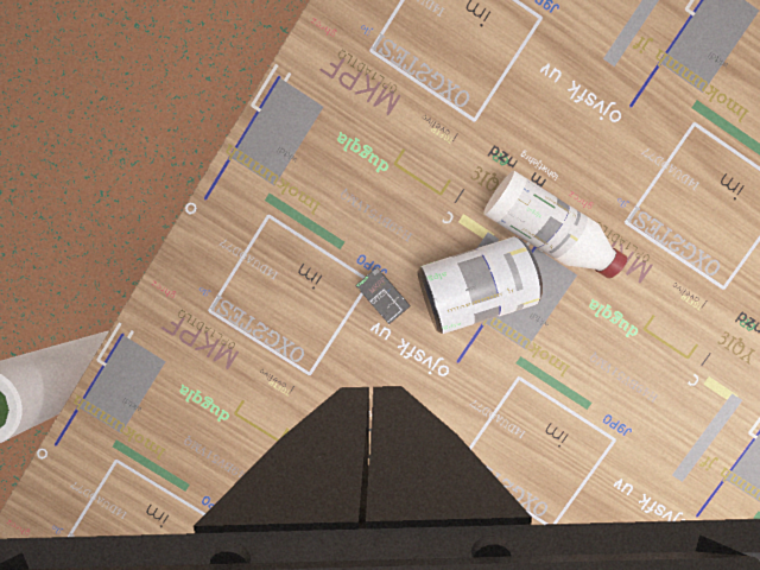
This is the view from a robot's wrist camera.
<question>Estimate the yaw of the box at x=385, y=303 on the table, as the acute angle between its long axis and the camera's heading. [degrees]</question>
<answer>44 degrees.</answer>
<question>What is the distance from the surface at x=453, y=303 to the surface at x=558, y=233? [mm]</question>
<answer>130 millimeters.</answer>
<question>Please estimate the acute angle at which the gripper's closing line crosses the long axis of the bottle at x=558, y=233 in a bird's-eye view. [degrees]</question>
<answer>33 degrees.</answer>
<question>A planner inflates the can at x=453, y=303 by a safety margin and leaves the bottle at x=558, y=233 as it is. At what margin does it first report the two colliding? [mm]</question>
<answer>6 millimeters.</answer>
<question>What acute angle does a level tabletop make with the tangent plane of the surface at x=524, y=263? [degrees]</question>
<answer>19 degrees.</answer>
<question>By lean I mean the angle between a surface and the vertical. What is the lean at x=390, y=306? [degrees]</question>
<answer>90 degrees.</answer>
